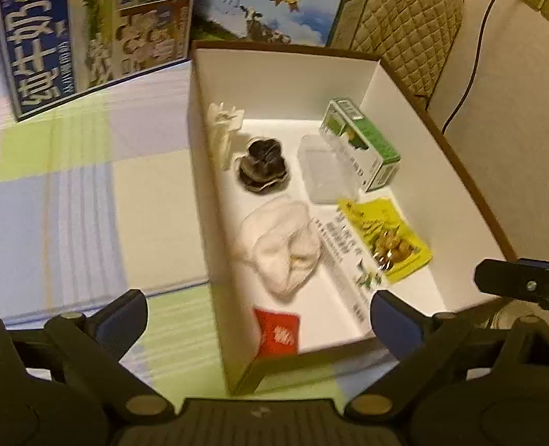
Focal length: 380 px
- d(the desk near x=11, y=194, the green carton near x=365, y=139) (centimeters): 40.9
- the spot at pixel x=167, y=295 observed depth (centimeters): 33.6
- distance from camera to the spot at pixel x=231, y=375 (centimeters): 27.2
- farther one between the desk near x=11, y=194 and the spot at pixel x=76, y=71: spot at pixel x=76, y=71
